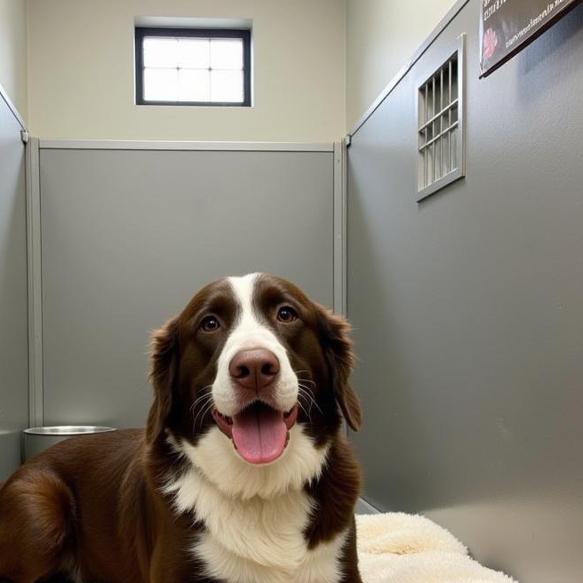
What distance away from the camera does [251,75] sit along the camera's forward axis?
182 inches

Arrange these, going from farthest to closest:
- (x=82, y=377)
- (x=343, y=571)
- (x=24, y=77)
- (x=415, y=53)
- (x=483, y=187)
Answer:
(x=24, y=77) → (x=82, y=377) → (x=415, y=53) → (x=483, y=187) → (x=343, y=571)

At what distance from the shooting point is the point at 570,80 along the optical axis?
54.8 inches

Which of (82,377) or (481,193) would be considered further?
(82,377)

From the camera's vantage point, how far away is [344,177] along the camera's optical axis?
129 inches

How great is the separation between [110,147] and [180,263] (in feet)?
1.83

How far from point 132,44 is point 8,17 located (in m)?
0.88

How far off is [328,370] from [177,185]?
182 centimetres

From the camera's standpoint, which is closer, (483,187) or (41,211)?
(483,187)

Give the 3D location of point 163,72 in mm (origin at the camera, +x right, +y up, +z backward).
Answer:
(-778, 1323, -4711)

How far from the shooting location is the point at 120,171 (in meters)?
3.17

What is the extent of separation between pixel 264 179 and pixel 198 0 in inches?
73.8

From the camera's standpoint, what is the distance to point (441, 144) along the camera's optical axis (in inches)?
84.6

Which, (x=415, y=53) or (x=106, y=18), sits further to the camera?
(x=106, y=18)

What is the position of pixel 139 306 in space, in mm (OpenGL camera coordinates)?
(-637, -61, -3162)

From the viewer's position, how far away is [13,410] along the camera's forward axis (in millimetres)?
2769

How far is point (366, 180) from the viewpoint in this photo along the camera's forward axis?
2941 millimetres

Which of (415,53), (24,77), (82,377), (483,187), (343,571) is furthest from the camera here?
(24,77)

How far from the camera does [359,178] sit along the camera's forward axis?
305cm

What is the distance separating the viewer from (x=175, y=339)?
1.56 m

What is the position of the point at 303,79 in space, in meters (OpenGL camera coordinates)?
(0.06, 1.24, -4.63)

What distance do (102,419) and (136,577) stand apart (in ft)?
5.20

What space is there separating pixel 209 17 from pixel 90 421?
264cm
